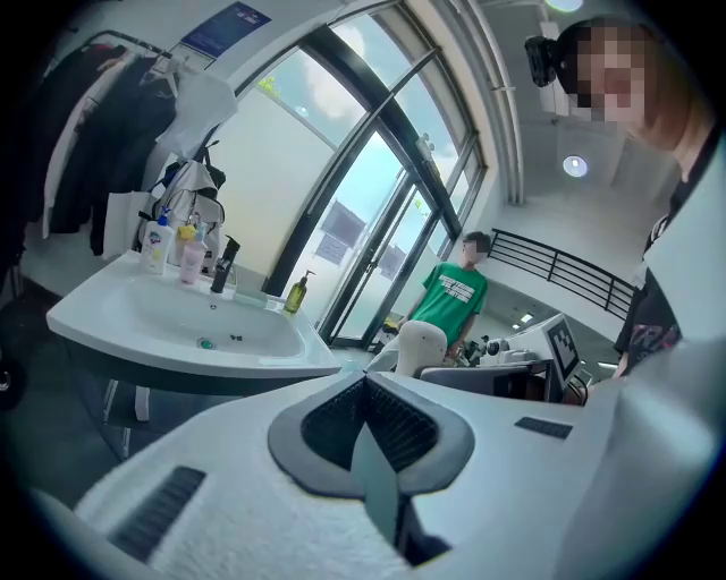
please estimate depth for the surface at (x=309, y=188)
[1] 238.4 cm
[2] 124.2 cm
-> 2
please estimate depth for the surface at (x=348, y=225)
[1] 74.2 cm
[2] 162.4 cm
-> 2
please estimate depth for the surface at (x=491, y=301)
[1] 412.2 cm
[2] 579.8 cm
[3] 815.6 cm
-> 1
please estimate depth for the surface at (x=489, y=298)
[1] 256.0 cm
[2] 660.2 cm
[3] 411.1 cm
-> 3
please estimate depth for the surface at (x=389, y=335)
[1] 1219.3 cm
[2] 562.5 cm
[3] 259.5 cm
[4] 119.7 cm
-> 3
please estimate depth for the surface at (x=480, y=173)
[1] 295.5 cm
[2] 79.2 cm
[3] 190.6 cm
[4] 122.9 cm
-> 1
